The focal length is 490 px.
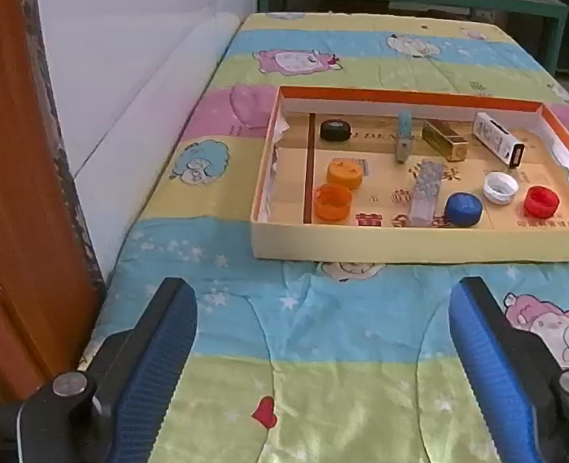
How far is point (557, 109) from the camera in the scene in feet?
1.783

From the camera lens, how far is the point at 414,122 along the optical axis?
49.7 centimetres

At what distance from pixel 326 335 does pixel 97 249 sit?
0.540 ft

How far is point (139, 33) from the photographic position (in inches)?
14.25

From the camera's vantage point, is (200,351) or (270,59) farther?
(270,59)

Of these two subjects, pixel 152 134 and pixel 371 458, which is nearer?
pixel 371 458

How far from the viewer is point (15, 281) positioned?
0.232 metres

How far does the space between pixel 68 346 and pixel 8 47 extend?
0.181 m

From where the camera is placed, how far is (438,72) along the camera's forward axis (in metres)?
0.623

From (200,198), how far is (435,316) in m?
0.207

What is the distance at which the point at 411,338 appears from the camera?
0.289 metres

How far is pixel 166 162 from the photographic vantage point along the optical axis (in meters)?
0.451

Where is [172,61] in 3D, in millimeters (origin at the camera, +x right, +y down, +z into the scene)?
(-114, -165, 454)

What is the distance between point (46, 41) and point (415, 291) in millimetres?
274

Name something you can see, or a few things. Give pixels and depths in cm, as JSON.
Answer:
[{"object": "white box", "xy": [499, 140], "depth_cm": 43.3}, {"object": "teal stick", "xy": [404, 136], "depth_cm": 41.9}, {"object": "shallow cardboard tray", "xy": [442, 241], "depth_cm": 32.0}, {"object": "grey remote", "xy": [426, 193], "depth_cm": 36.4}, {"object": "red cap", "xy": [541, 201], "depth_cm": 38.1}, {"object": "gold box", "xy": [446, 140], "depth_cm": 43.0}]

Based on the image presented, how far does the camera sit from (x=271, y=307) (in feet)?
1.015

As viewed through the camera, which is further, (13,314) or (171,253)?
(171,253)

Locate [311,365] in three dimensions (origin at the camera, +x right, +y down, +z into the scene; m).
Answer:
(0.015, 0.078, 0.276)
